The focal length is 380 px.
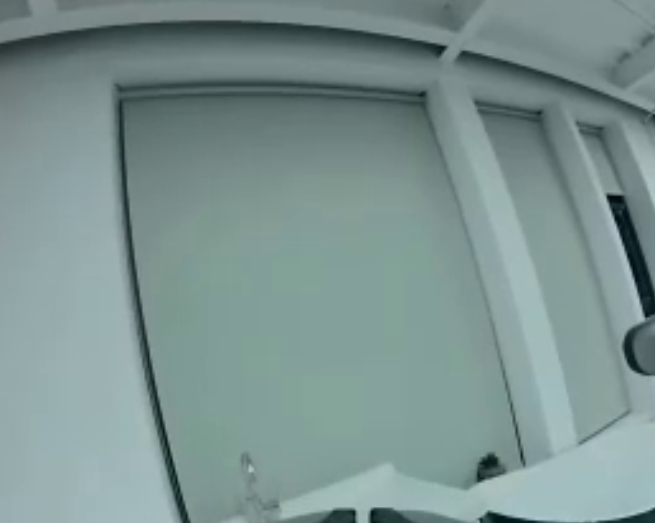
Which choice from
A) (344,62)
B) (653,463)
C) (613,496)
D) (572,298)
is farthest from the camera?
(572,298)

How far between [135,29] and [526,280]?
202.7 cm

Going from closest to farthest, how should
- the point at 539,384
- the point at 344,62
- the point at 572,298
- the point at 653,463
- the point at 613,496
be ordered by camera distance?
the point at 613,496, the point at 653,463, the point at 539,384, the point at 344,62, the point at 572,298

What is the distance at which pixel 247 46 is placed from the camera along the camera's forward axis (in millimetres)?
1566

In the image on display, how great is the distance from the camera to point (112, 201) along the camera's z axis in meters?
1.21

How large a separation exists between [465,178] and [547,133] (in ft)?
3.47

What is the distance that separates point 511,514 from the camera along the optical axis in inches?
33.89

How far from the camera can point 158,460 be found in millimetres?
1011

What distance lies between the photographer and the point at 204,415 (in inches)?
46.93

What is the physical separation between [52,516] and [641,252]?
144.71 inches

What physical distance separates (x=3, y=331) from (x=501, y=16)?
103.28 inches

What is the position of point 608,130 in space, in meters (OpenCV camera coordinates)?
(2.207, -1.140, 2.619)

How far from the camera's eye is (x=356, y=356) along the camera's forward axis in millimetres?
1427

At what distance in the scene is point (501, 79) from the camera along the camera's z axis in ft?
6.80

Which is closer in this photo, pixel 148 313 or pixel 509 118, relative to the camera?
pixel 148 313

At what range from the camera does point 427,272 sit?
1.66 metres

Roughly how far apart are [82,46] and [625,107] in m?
3.70

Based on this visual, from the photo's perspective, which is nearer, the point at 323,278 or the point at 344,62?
the point at 323,278

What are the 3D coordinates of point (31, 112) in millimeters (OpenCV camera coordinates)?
(-1078, -579, 1223)

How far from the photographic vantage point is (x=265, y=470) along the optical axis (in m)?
1.18

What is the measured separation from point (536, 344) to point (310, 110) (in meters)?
1.49

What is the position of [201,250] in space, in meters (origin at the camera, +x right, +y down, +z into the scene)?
(-0.459, -0.048, 1.388)

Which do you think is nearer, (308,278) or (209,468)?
(209,468)
